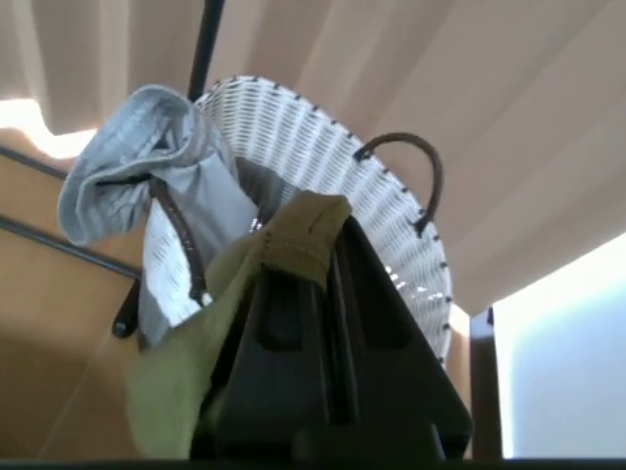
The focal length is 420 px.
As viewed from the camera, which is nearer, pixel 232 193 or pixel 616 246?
pixel 232 193

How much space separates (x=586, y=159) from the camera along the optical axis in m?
0.766

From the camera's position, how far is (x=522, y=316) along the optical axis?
1.006 metres

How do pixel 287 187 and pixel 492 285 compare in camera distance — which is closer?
pixel 287 187

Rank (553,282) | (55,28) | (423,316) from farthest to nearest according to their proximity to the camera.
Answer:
(553,282) > (55,28) > (423,316)

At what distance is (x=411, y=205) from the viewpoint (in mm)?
572

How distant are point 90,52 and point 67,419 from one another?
2.045ft

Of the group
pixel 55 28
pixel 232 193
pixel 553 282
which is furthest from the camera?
pixel 553 282

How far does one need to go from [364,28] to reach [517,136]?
339 millimetres

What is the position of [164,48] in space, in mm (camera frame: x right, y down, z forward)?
(-260, -327, 727)

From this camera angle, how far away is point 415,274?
0.572 metres

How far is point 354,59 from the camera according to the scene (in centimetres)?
69.4

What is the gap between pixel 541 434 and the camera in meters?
0.849

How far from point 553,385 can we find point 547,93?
564 mm

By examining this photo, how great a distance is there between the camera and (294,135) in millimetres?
641

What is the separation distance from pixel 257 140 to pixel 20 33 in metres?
0.495

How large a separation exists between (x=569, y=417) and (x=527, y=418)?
94 millimetres

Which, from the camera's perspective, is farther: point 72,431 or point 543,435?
point 543,435

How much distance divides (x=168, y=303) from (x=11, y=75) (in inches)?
27.19

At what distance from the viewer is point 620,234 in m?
0.829

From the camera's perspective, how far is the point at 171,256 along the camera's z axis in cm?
40.0

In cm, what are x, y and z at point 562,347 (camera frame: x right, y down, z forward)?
(50.4, 22.9, 88.5)

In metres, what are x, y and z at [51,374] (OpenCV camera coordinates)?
(-0.425, 0.226, 0.655)
